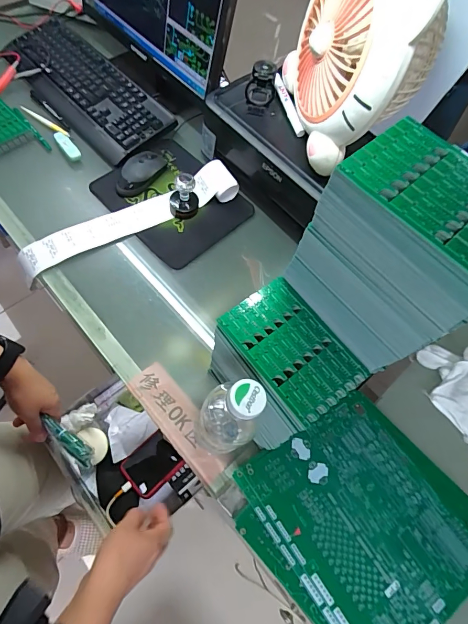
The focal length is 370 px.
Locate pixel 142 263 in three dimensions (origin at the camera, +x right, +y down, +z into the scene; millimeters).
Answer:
(-158, -82, 604)

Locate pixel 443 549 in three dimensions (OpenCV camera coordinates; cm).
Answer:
(24.7, 28.7, 48.5)

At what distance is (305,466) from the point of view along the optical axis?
49.5 centimetres

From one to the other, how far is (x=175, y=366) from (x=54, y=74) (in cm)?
66.5

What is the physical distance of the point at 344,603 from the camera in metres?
0.442

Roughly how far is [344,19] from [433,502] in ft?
2.037

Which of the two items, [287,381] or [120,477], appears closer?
[287,381]

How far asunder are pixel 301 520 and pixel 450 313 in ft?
1.093

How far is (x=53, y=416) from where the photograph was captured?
49.6cm

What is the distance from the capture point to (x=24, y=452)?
526 millimetres

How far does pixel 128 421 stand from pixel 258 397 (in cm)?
34.2

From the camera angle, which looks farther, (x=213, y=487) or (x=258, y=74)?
(x=258, y=74)

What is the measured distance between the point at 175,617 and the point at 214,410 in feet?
3.572

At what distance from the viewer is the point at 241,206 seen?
2.257ft

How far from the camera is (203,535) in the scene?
43.01 inches

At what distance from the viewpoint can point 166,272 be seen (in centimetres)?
61.0

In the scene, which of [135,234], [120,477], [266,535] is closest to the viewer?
[266,535]

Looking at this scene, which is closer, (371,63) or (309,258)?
(309,258)

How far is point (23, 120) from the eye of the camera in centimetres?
68.0

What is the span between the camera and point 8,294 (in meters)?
1.409

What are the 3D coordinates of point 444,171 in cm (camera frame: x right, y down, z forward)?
(14.3, -9.8, 27.0)

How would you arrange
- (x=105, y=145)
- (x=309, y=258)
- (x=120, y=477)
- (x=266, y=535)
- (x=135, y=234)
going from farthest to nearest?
(x=105, y=145) > (x=135, y=234) > (x=120, y=477) > (x=266, y=535) > (x=309, y=258)

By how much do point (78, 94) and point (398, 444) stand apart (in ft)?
2.752
